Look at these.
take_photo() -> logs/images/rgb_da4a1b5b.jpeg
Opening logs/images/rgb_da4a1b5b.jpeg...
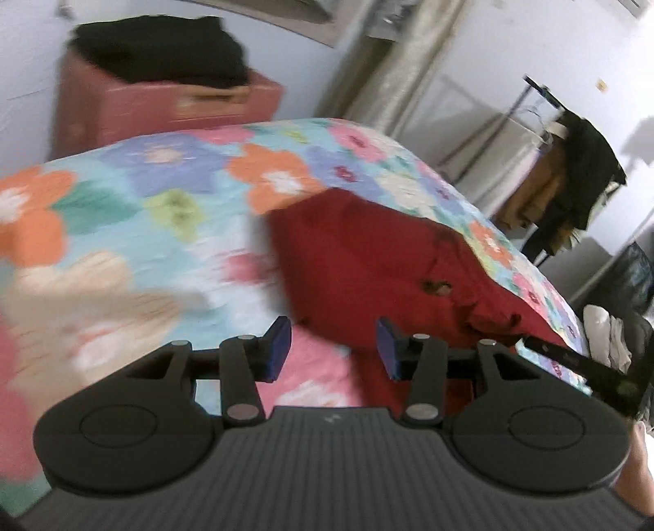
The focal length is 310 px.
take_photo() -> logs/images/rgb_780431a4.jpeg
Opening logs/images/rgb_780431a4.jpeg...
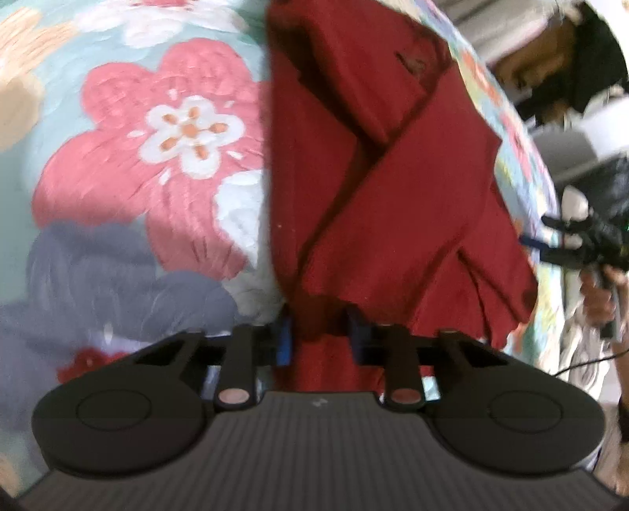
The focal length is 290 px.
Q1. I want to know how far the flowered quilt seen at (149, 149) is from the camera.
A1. 0.125 meters

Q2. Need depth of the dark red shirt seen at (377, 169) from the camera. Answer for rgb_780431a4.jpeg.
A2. 0.179 meters

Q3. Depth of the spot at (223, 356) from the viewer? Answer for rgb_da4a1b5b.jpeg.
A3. 0.085 meters

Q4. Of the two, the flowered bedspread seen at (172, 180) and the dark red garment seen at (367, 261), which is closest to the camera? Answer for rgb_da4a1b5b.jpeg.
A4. the flowered bedspread

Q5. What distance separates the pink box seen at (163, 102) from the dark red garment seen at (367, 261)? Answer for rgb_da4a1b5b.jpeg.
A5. 0.362 meters

